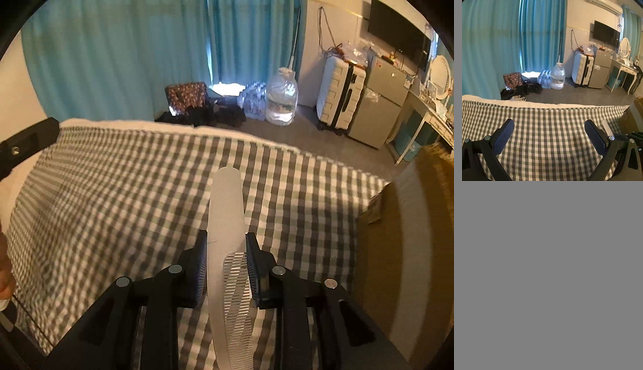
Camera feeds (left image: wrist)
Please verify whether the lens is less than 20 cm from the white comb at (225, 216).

Yes

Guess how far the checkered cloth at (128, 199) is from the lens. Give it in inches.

Around 8.9 in

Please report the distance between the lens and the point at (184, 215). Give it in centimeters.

Around 20.7 cm

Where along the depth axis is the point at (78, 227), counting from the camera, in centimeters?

Around 19.9 cm

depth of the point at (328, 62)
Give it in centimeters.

Around 93.2 cm

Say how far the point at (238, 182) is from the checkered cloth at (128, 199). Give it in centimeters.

Around 18.0 cm

